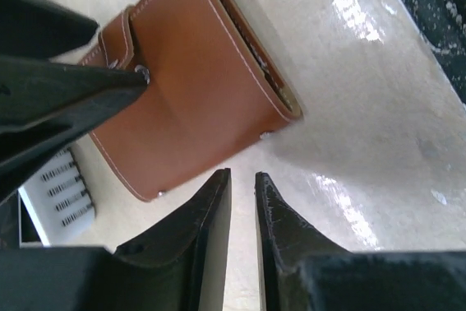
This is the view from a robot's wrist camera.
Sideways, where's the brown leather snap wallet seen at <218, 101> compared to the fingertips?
left 1.0 cm
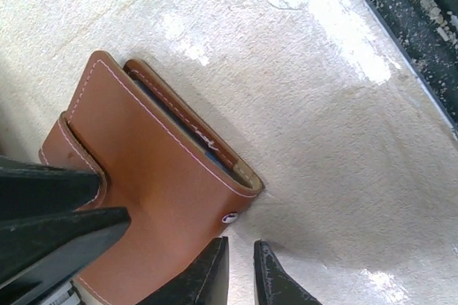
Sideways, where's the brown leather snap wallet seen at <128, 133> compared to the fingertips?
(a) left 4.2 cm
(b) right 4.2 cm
a
